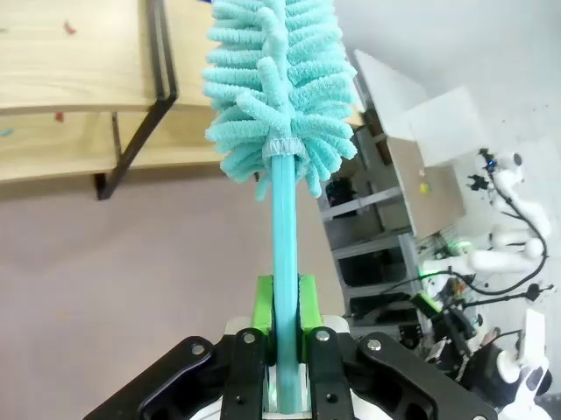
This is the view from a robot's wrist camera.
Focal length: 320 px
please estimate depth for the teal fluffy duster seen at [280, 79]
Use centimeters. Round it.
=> 12 centimeters or so.
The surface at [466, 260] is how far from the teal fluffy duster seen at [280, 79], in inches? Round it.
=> That's roughly 69 inches.
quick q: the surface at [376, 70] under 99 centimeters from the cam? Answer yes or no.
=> No
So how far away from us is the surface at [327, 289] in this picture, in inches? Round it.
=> I'd say 35 inches.
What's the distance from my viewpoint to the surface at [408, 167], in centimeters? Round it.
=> The surface at [408, 167] sits about 175 centimeters away.
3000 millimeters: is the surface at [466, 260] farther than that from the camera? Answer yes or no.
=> No
